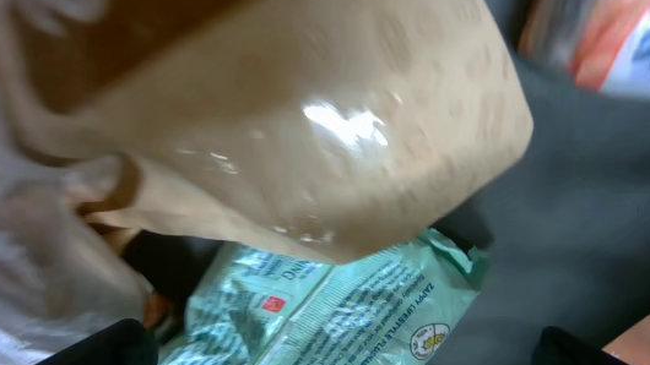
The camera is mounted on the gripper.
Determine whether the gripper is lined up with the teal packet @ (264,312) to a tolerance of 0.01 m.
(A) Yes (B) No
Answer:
(B)
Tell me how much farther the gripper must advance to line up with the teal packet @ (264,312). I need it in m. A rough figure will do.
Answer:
0.02 m
